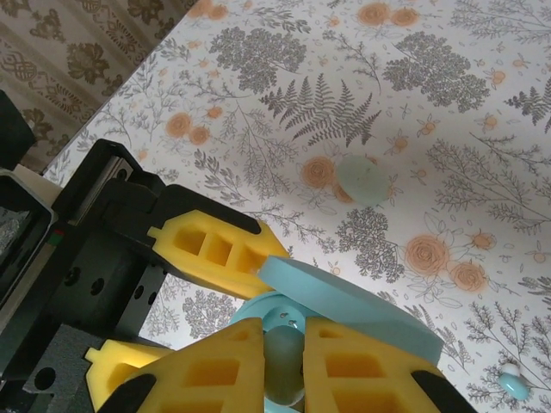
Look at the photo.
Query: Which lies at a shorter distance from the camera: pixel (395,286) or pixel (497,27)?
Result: pixel (395,286)
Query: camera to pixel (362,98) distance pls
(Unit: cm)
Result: ~41.2 cm
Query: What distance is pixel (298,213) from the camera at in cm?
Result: ~38.6 cm
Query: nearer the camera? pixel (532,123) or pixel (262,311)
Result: pixel (262,311)
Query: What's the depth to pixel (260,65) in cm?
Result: ~47.1 cm
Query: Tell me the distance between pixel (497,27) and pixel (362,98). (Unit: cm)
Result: ~17.7 cm
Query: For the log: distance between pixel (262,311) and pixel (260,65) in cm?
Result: ~42.7 cm
